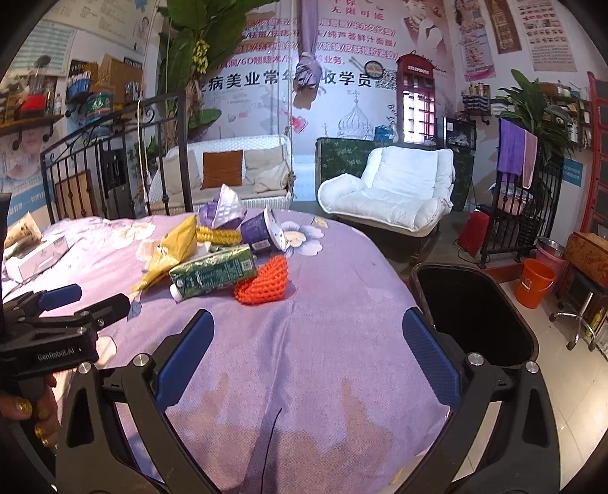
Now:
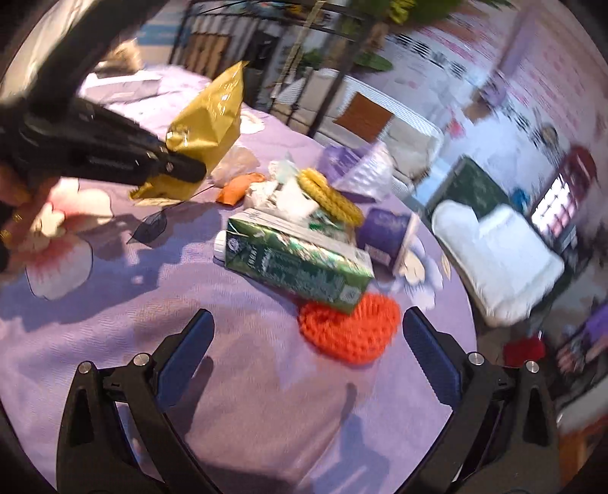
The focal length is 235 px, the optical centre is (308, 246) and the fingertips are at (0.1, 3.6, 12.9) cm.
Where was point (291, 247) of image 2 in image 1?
[204, 263]
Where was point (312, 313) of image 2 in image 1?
[239, 290]
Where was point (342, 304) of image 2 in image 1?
[247, 272]
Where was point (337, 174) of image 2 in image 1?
[210, 220]
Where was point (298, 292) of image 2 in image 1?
[224, 283]
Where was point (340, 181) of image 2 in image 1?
[213, 222]
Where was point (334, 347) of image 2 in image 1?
[259, 295]
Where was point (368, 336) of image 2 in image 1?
[271, 277]
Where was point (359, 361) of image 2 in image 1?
[278, 293]
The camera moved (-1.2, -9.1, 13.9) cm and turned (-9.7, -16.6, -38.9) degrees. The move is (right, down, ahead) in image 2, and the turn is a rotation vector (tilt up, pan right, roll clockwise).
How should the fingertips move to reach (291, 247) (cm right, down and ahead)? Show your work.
In image 1: (204, 263)
Lens distortion: too large to triangulate
Depth ≈ 17.7 cm
Right of the camera = (x - centre x) * depth / focal length = (291 - 308) * 17.7 / 235 = -1.3 cm
Down from the camera = (y - centre y) * depth / focal length = (247 - 246) * 17.7 / 235 = 0.1 cm
From the fingertips = (right, down, depth) - fingertips = (-1.3, 0.1, 17.7) - (0.1, 3.6, 12.9) = (-1.4, -3.5, 4.8) cm
Is that point where the fingertips would close? no
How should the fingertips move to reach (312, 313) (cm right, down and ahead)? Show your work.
In image 1: (239, 290)
Lens distortion: small
Without the rotation = (239, 290) rotated by (9.7, 16.6, 38.9) degrees = (306, 223)
Disparity in y = 223 - 313 = -90 px
Pixels from centre = 223 - 246 = -23 px
Depth = (focal length * move down - pixels from centre * move ahead) / disparity = (235 * (-9.1) - (-23) * 13.9) / (-90) = (-2138.5 - (-319.7)) / (-90) = -1818.8 / (-90) = 20.2 cm
Right of the camera ≈ 0.4 cm
Down from the camera ≈ 5.9 cm
From the fingertips = (right, down, depth) - fingertips = (0.4, 5.9, 20.2) - (0.1, 3.6, 12.9) = (0.3, 2.3, 7.3) cm
Is that point where the fingertips would close? no
